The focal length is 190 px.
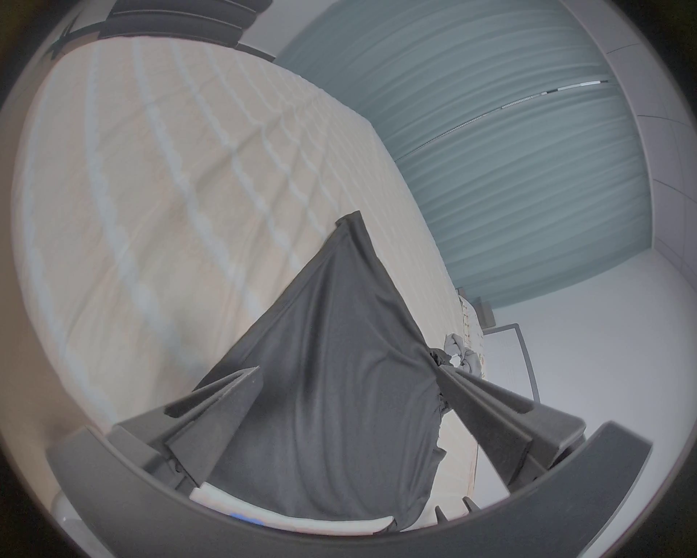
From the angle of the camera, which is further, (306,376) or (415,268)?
(415,268)

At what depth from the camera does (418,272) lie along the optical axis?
61.3 centimetres

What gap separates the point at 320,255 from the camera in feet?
0.806

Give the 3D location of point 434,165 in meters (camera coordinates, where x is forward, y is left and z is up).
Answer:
(1.242, -0.668, 0.877)

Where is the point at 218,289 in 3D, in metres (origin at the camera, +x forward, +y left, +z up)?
(0.140, 0.109, -0.009)

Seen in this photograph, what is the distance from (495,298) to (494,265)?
38.6 centimetres

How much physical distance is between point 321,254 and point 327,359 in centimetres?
13.2

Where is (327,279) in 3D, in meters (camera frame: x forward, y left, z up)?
(0.242, 0.026, -0.001)

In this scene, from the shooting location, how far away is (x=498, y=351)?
4.029 ft

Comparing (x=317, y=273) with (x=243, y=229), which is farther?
(x=317, y=273)

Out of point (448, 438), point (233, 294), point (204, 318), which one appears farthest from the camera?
point (448, 438)

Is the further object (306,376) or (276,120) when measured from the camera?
(276,120)

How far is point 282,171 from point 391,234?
35.3 centimetres

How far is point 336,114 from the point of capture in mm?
538

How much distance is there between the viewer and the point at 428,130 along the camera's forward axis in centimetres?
111.8

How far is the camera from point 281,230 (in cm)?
21.3

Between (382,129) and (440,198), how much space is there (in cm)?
72.1

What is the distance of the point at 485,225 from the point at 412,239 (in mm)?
1113

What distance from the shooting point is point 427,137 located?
114.7 cm

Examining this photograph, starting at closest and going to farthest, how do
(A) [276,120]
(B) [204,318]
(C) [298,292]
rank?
(B) [204,318]
(C) [298,292]
(A) [276,120]

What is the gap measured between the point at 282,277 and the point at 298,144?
0.260 metres

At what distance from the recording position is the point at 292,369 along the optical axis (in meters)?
0.164

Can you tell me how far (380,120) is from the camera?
119.7cm
